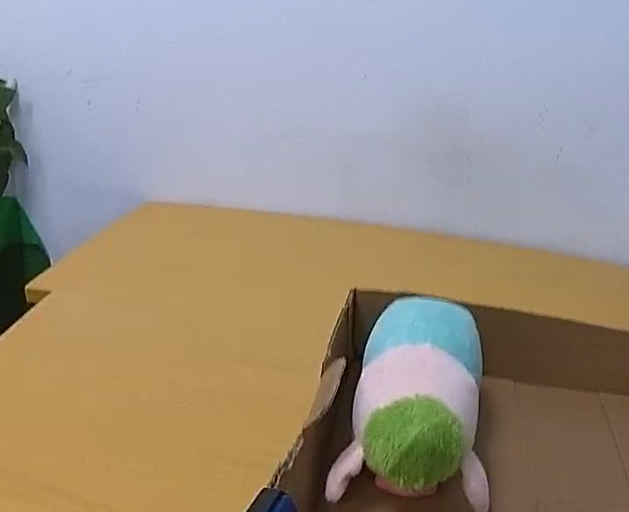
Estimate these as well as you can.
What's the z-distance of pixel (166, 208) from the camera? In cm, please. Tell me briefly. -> From the viewpoint of this photo, pixel (166, 208) is 98.2 centimeters away.
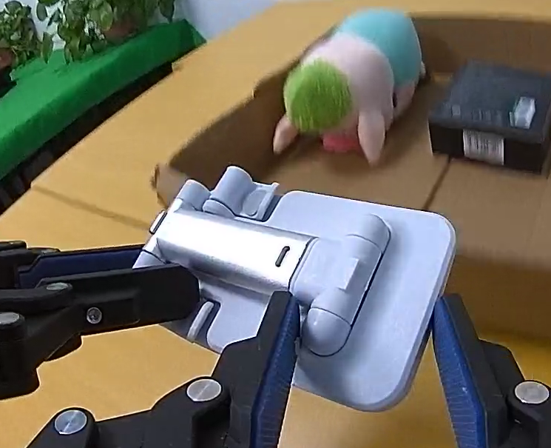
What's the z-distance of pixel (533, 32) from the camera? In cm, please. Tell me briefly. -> From the viewpoint of this photo, pixel (533, 32) is 39.0 centimeters away.
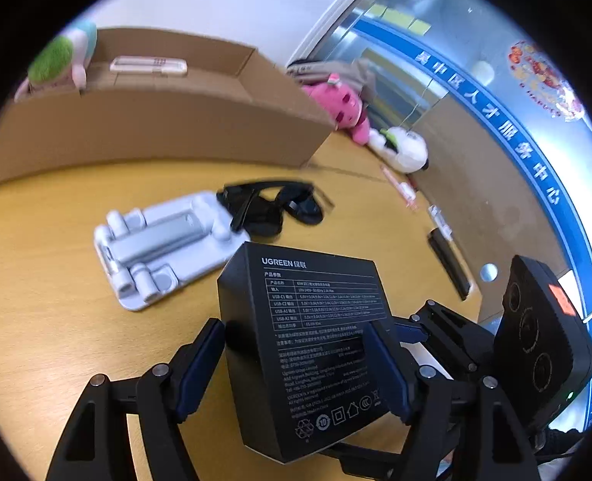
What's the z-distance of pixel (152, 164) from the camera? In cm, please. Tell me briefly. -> From the viewpoint of this photo, pixel (152, 164) is 18.3 centimeters away.
